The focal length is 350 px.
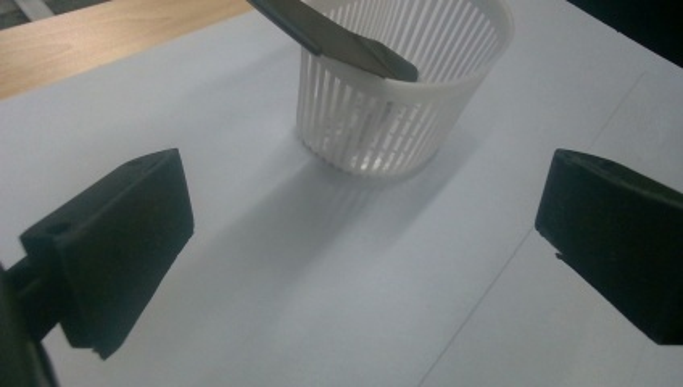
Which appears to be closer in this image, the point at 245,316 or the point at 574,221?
the point at 574,221

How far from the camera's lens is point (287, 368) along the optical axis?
17.6 centimetres

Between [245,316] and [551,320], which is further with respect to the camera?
[551,320]

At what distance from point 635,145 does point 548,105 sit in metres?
0.087

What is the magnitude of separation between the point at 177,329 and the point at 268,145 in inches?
5.01

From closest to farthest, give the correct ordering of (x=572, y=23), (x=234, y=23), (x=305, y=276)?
(x=305, y=276)
(x=234, y=23)
(x=572, y=23)

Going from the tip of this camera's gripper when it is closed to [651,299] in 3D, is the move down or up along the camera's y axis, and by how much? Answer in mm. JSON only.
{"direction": "down", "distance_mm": 24}

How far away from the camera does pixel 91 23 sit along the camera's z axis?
30.1 centimetres

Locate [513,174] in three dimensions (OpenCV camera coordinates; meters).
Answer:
(0.135, -0.015, 0.275)

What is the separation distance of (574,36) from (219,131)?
41.5 cm

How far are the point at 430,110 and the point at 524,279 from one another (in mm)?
133

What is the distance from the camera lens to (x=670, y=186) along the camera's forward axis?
0.303m

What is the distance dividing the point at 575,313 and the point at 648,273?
19.6 cm

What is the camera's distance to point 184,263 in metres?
0.193

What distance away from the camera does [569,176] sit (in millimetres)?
77

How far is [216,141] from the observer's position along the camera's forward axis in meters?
0.239

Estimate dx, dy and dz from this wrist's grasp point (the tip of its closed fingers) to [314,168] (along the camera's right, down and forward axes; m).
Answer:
(-0.023, -0.013, 0.135)

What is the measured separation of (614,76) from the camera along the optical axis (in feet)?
1.233

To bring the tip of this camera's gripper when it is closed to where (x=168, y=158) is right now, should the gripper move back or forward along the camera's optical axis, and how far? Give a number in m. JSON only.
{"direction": "back", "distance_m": 0.031}

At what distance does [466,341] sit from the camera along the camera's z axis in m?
0.201

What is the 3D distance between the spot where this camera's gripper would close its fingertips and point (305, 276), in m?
0.111

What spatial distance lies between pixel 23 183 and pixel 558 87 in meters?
0.437

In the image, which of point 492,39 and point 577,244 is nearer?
point 577,244

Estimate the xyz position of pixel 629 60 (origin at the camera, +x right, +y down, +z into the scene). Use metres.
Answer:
(0.329, -0.153, 0.398)

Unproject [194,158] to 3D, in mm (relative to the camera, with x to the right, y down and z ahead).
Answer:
(-97, -23, 228)

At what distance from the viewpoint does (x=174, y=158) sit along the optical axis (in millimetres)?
79

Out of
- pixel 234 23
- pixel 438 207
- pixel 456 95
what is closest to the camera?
pixel 456 95
